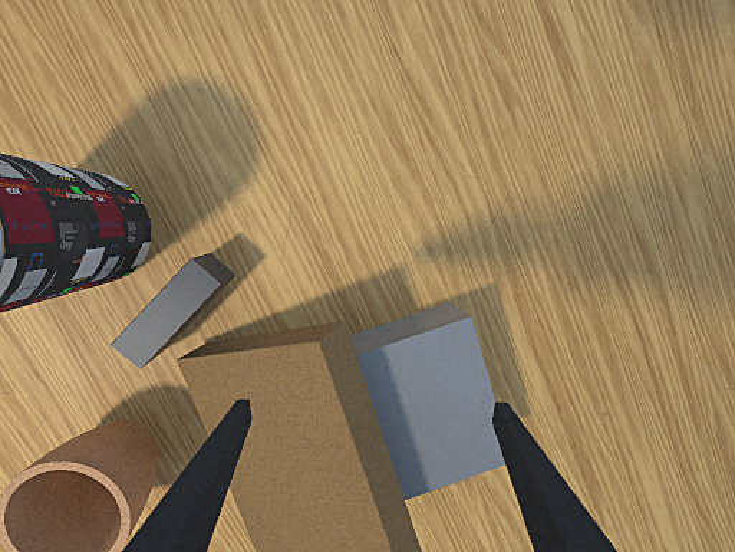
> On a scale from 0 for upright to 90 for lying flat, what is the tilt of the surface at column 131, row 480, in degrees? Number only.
3
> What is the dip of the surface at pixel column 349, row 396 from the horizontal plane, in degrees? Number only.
56
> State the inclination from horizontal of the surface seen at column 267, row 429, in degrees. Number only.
34
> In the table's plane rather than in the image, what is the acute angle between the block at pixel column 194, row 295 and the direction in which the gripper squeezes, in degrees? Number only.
46
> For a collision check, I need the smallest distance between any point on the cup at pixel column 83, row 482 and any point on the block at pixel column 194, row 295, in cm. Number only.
4.6
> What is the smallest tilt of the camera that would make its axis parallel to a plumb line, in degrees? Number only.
9
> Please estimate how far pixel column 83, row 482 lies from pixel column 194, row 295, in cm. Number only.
15.1
